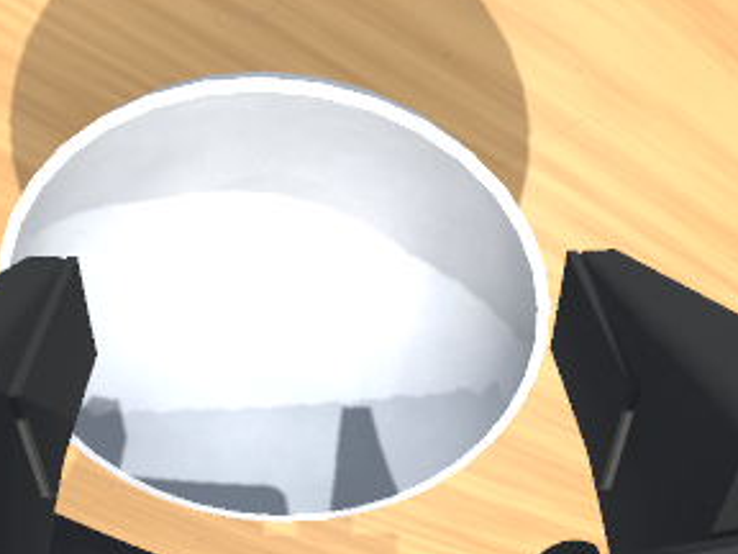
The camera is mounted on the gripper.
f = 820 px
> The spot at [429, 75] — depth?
approx. 20.4 centimetres
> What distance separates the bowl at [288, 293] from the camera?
approx. 23.5 centimetres
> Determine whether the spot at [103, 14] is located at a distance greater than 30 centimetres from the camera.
no
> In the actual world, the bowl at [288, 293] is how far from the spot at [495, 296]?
approx. 6.0 centimetres
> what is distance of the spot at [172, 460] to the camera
approx. 23.5 centimetres
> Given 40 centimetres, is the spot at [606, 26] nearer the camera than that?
yes
